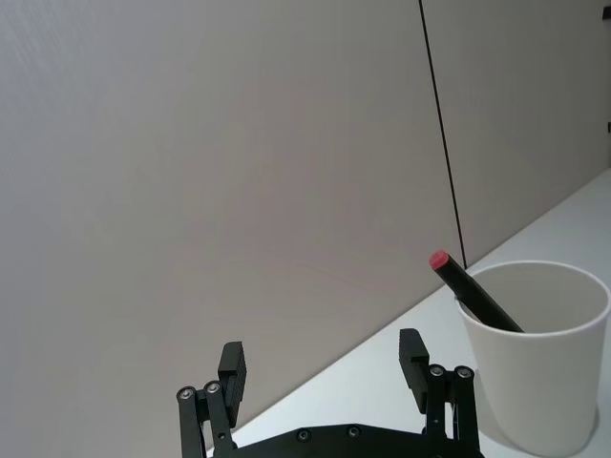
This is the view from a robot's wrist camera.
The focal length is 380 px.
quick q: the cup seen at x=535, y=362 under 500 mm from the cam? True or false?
true

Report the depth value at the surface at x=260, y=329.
363 mm

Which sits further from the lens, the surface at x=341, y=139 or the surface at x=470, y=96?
the surface at x=470, y=96

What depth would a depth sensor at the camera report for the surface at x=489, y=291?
281 mm

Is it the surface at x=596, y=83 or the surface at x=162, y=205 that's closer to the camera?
the surface at x=162, y=205

